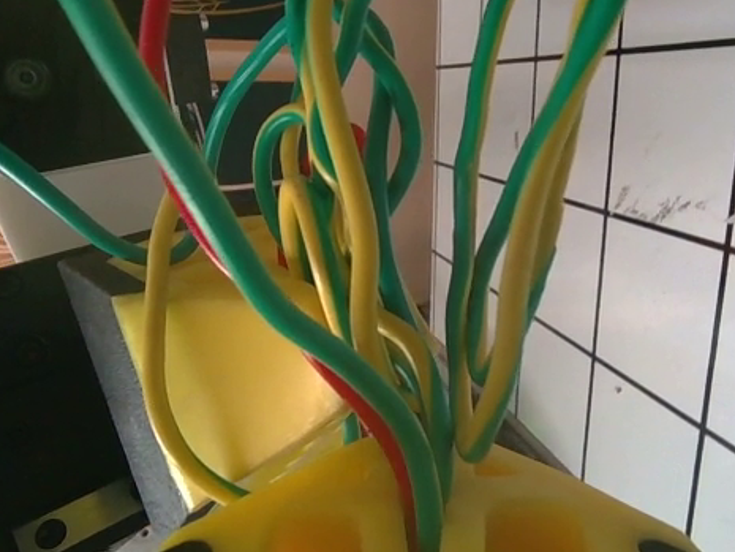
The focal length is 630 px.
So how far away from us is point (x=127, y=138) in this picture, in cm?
15.5 centimeters
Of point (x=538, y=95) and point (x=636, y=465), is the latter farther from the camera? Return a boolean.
false
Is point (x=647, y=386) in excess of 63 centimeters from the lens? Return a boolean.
false
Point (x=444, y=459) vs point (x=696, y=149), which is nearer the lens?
point (x=444, y=459)
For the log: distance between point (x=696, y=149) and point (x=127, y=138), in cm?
28.1 centimeters
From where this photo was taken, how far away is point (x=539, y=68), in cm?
45.2 centimeters
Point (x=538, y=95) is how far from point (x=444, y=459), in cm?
43.3 centimeters
